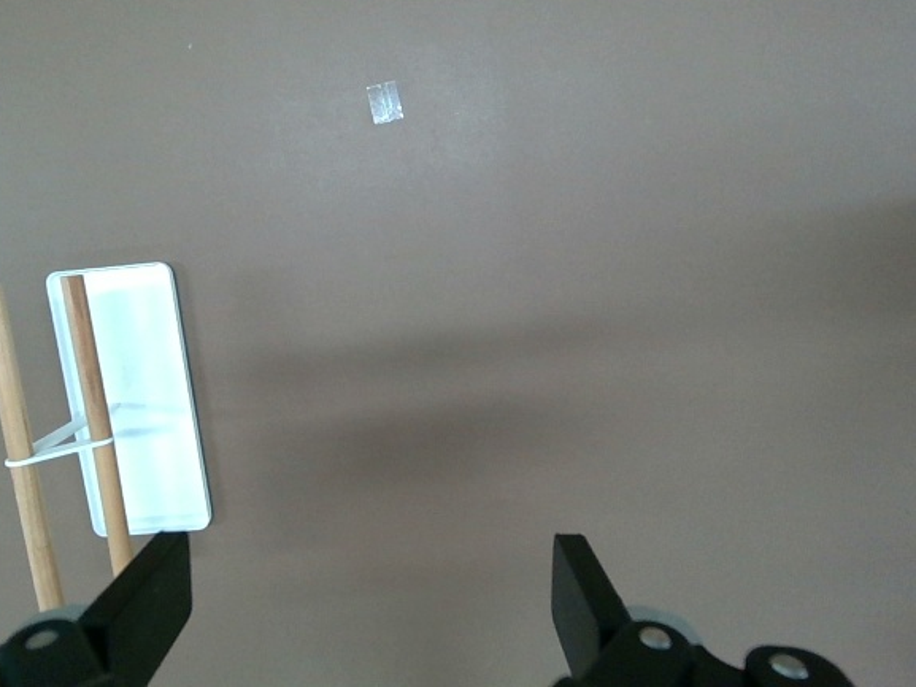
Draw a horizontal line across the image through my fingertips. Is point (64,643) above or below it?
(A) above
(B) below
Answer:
B
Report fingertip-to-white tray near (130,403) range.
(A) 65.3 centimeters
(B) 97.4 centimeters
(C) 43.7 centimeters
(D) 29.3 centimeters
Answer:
C
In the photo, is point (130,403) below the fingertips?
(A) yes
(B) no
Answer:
B
